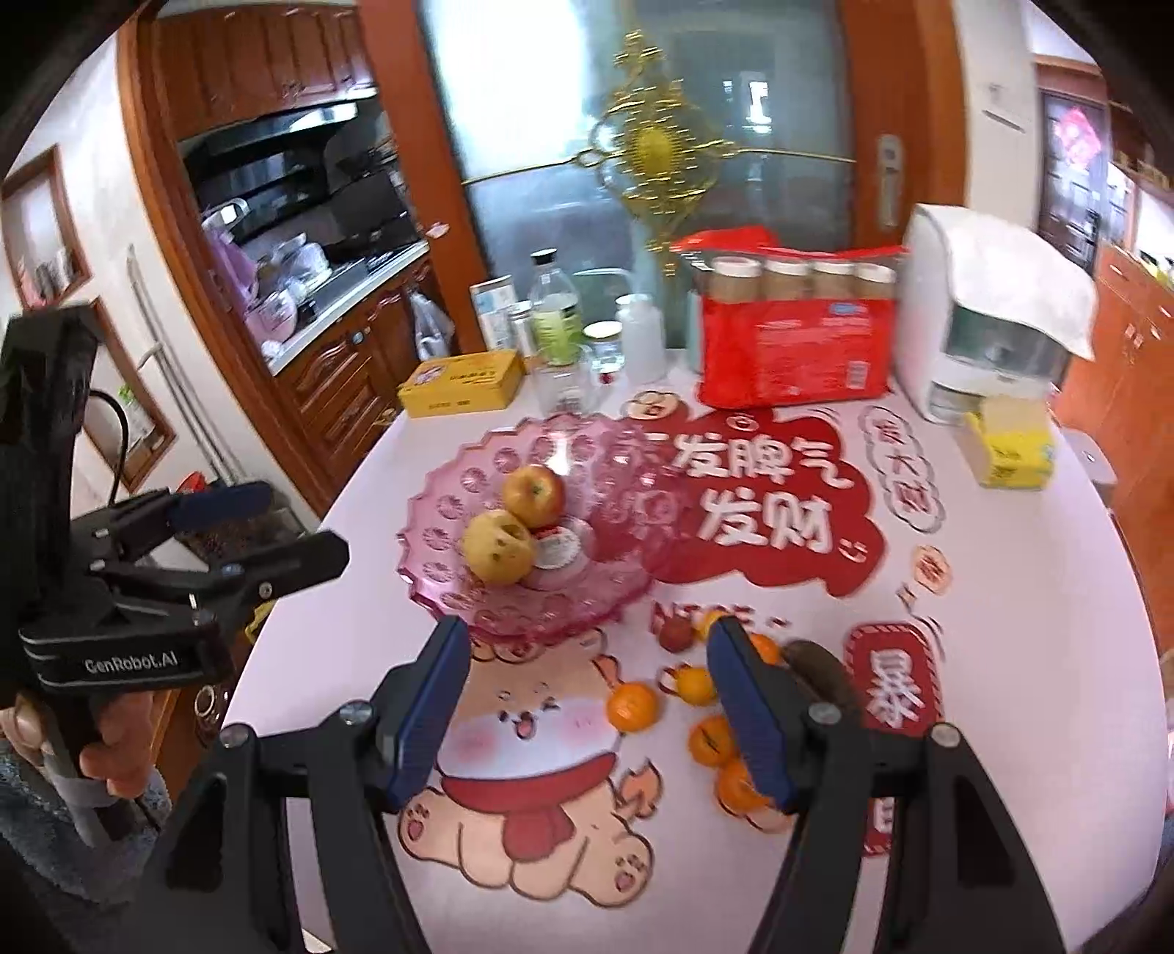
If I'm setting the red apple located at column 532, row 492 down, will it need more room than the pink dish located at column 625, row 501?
No.
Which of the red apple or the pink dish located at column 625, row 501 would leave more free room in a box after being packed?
The red apple.
